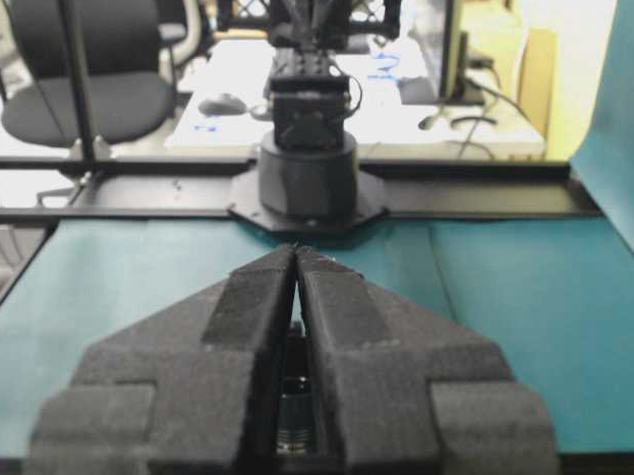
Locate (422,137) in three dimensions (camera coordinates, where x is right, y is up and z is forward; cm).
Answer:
(18.2, 17.1, 114.1)

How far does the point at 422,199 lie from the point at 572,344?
319mm

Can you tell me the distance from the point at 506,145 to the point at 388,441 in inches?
44.38

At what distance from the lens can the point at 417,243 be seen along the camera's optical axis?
77.3cm

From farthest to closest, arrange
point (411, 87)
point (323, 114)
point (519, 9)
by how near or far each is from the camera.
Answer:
point (519, 9) → point (411, 87) → point (323, 114)

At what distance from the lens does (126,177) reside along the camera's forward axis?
3.055ft

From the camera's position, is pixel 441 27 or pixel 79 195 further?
pixel 441 27

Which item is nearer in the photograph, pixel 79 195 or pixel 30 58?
pixel 79 195

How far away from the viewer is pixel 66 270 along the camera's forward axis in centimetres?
71.6

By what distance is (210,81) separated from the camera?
1451mm

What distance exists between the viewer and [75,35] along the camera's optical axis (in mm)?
885

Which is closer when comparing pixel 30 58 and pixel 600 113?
pixel 600 113

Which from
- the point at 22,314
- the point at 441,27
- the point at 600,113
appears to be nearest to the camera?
the point at 22,314

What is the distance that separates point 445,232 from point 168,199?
36.0cm

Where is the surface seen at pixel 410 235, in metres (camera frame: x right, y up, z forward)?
(0.112, 0.002, 0.790)

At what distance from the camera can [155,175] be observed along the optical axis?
0.94 metres

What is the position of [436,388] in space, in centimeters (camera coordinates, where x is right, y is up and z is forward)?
(1.4, -1.8, 7.8)

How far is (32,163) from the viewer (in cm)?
94.2

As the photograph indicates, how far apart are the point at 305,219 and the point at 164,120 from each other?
3.674 feet

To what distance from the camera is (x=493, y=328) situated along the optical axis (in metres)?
0.63

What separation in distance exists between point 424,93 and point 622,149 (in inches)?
23.50

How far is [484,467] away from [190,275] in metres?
0.66

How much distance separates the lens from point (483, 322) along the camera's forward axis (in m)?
0.64
